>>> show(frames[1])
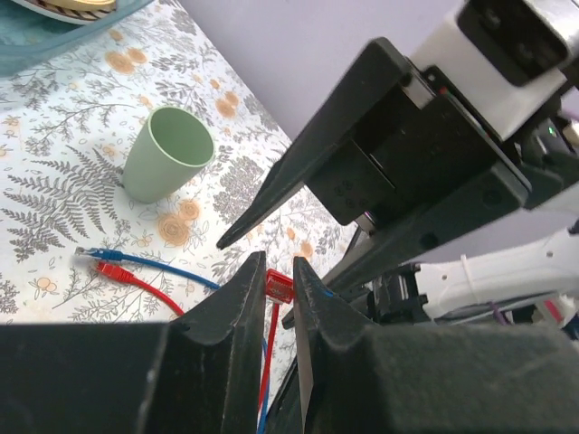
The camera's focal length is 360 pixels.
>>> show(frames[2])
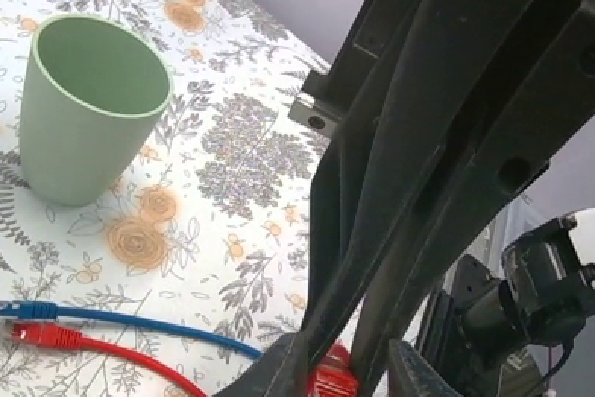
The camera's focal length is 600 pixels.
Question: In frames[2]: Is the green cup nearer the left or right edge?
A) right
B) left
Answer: B

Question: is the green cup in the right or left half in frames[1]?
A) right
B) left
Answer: B

